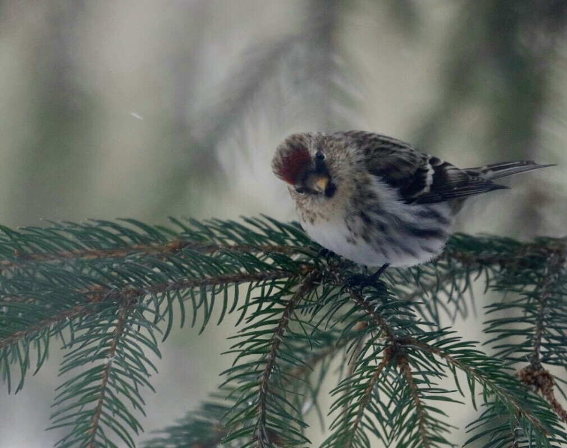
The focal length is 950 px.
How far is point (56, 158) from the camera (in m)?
0.470
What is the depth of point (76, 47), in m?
0.472
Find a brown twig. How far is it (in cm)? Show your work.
Pixel: (476, 377)
Opposite edges: (409, 337), (548, 433)
Size in the image = sqrt((548 - 409)**2 + (433 - 337)**2) = 169 px
Physical size ~ 5.6 cm
Depth = focal length * physical size / size in the image = 950 * 5.6 / 169 = 31.5 cm
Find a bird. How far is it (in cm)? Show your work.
Pixel: (378, 193)
Opposite edges: (276, 176), (551, 164)
Size in the image = sqrt((551 - 276)**2 + (176 - 164)**2) = 275 px
Physical size ~ 12.7 cm
Depth = focal length * physical size / size in the image = 950 * 12.7 / 275 = 43.9 cm
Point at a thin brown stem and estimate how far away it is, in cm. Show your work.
Pixel: (108, 366)
Opposite edges: (89, 447), (128, 294)
Size in the image = sqrt((128 - 89)**2 + (447 - 294)**2) = 158 px
Physical size ~ 5.2 cm
Depth = focal length * physical size / size in the image = 950 * 5.2 / 158 = 31.3 cm
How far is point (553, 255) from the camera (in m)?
0.396
